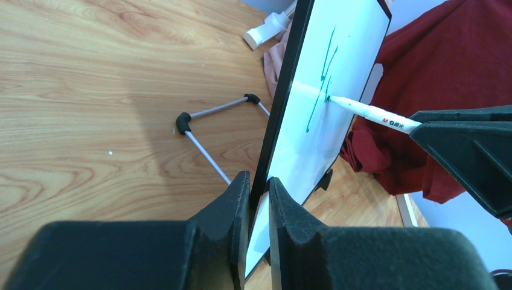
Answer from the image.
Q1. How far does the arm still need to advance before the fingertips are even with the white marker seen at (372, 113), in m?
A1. 0.054 meters

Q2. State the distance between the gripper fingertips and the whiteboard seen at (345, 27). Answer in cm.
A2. 10.3 centimeters

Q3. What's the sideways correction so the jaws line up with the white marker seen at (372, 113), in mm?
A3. 77 millimeters to the right

